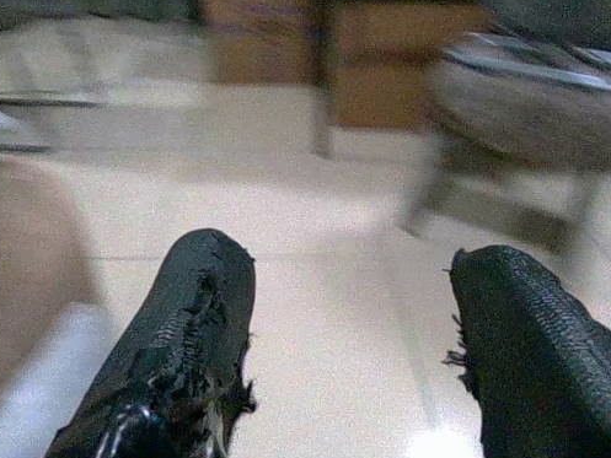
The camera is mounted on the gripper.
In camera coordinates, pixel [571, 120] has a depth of 0.88 m.
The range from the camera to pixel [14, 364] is 0.53 m.
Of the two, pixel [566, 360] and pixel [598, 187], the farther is pixel [598, 187].
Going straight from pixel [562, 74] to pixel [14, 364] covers 0.99 m.
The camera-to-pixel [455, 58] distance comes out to 1.01 m.
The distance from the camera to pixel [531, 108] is 0.91 m.
